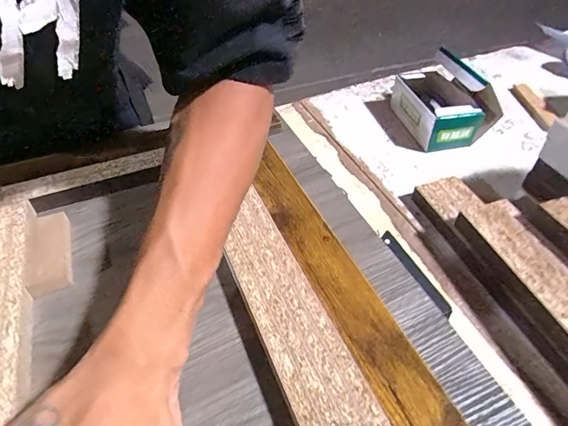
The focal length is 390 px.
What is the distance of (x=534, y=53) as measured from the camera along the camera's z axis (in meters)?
0.643

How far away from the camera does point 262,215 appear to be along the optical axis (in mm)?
360

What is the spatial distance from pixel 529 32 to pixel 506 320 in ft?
2.055

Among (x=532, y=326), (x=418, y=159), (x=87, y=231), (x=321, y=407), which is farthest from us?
(x=418, y=159)

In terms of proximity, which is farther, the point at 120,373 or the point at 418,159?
the point at 418,159

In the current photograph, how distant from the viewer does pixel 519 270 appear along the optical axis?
1.005 feet

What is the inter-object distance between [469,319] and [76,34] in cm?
34.8

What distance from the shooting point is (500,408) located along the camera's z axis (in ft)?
0.864

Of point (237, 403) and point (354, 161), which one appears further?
point (354, 161)

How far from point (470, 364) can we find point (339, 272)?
0.113 metres

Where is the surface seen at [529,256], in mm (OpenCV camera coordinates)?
(197, 34, 315)

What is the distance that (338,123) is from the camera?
0.529 meters

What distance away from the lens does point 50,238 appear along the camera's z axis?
358 millimetres

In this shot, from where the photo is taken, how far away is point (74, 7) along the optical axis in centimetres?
20.2

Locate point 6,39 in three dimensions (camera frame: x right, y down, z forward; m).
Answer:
(-0.138, -0.087, 0.191)

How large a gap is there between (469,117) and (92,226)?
421mm

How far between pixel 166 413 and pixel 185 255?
0.093 meters

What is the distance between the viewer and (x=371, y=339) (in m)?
0.282

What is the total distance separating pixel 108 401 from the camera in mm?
216

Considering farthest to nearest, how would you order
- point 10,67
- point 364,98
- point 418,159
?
point 364,98 → point 418,159 → point 10,67

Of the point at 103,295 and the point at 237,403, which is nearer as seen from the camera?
the point at 237,403

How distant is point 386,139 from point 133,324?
14.85 inches

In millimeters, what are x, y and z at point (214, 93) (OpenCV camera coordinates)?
(-51, -89, 286)
